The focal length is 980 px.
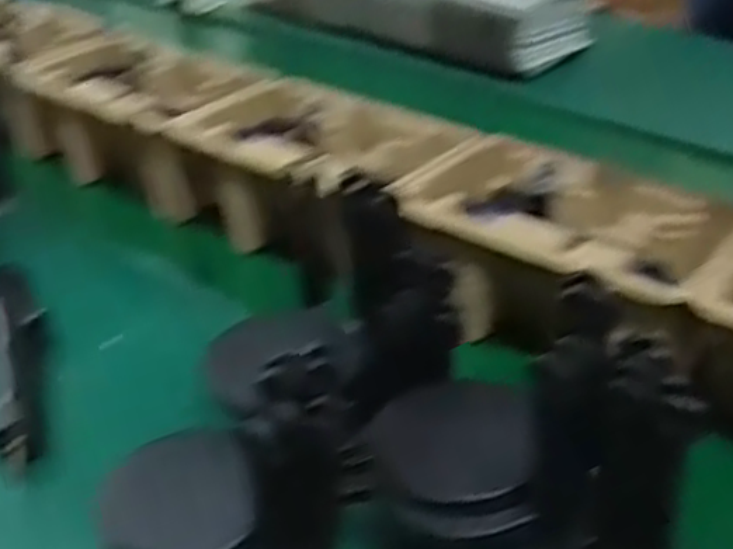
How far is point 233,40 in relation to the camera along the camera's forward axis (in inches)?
55.57

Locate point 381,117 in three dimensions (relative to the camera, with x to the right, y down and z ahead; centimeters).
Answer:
(1.3, -13.7, 85.4)

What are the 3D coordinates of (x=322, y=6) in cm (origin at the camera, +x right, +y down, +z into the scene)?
(-5.7, -34.5, 125.6)

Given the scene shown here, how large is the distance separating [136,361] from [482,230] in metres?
0.270

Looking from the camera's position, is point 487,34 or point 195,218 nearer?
point 195,218

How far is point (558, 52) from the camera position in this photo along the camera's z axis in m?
1.175

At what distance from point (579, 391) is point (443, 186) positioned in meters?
0.330

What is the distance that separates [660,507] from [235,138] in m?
0.447

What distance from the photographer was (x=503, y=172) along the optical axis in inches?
30.34

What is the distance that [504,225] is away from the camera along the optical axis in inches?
26.91

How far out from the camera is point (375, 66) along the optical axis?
1274 millimetres

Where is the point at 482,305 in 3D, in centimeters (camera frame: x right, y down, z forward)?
(8.4, 2.2, 71.8)

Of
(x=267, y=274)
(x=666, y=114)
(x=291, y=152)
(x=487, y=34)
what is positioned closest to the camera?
(x=291, y=152)

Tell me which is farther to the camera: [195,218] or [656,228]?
[195,218]

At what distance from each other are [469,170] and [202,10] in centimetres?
76.8

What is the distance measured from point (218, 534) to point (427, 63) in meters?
0.819

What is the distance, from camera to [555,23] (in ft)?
3.806

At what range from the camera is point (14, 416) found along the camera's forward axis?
24.62 inches

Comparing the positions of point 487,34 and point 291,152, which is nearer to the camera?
point 291,152

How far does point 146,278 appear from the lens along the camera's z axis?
0.803 meters

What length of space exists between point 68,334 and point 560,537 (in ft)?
1.367

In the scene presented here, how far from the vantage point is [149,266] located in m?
0.817

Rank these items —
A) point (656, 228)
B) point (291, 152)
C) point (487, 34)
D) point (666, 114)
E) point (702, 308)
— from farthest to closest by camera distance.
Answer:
point (666, 114), point (487, 34), point (291, 152), point (656, 228), point (702, 308)
